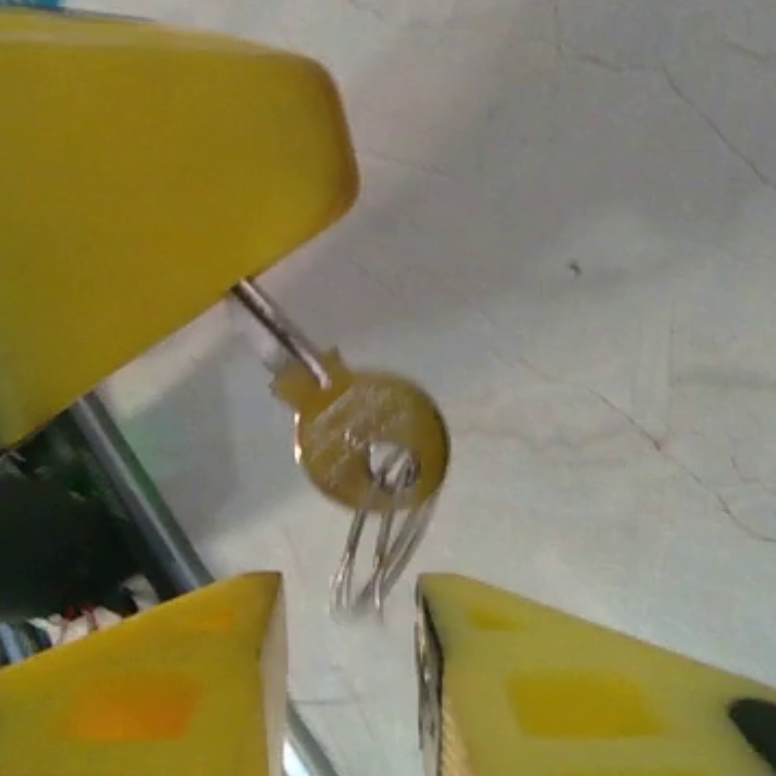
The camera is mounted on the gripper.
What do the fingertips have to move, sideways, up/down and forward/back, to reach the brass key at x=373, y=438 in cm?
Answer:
0.2 centimetres right, 2.0 centimetres up, 0.5 centimetres forward
